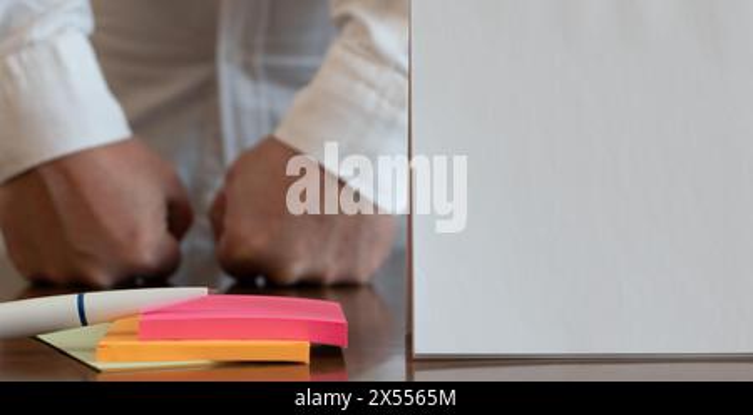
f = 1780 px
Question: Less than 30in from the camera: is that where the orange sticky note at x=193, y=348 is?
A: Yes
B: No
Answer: A: Yes

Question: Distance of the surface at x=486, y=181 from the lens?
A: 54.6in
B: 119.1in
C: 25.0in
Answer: C: 25.0in

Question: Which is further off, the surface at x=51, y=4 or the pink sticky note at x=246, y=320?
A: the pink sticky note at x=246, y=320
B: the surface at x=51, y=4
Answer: B: the surface at x=51, y=4

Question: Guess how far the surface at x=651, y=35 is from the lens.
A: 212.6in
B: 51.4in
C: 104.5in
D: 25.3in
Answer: D: 25.3in

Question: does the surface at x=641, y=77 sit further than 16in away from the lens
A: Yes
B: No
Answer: A: Yes

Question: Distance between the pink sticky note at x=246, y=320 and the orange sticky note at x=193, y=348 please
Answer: 0.9in.

